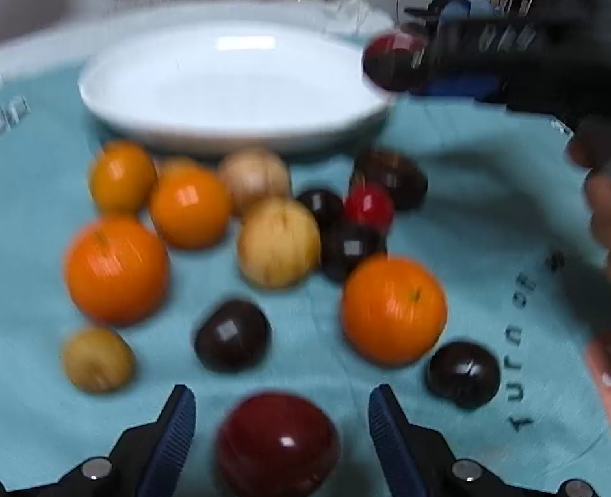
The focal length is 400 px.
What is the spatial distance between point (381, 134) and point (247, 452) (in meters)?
0.256

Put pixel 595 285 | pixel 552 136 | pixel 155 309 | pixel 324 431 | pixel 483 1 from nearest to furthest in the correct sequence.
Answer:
pixel 324 431, pixel 155 309, pixel 595 285, pixel 552 136, pixel 483 1

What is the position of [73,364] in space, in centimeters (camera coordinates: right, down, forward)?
(-8.4, 4.1, 12.3)

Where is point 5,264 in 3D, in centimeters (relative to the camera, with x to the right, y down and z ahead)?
(-15.8, 0.4, 16.8)

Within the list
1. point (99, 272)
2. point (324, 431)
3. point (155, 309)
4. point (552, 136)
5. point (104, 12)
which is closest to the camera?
point (324, 431)

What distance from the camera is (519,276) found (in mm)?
208

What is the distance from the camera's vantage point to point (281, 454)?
10.1 cm

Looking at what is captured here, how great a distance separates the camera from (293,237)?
6.64 inches

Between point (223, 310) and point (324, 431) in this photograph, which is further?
point (223, 310)

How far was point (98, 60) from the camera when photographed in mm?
288

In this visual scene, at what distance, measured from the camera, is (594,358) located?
168 millimetres

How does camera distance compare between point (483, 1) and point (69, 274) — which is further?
point (483, 1)

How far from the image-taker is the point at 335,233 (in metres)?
0.188

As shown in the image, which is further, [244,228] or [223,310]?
[244,228]

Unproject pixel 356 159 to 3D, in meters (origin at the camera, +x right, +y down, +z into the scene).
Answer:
(0.032, -0.055, 0.243)

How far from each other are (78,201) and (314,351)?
16.0 cm

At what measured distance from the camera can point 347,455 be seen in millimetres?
132

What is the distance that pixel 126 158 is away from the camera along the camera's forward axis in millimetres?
191

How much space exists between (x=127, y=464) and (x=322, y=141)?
209 millimetres

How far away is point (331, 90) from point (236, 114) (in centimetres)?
9.9

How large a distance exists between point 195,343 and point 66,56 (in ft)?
1.469

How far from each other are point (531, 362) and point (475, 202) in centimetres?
12.0

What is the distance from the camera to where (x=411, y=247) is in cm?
21.5
